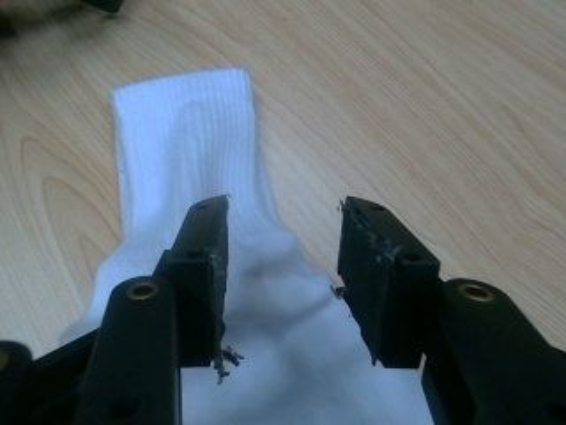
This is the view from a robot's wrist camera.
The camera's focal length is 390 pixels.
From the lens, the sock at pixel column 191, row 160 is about 185 millimetres away.
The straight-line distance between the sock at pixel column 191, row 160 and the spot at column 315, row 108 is 76 millimetres.
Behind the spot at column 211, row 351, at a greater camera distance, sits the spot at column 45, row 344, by 72 millimetres.
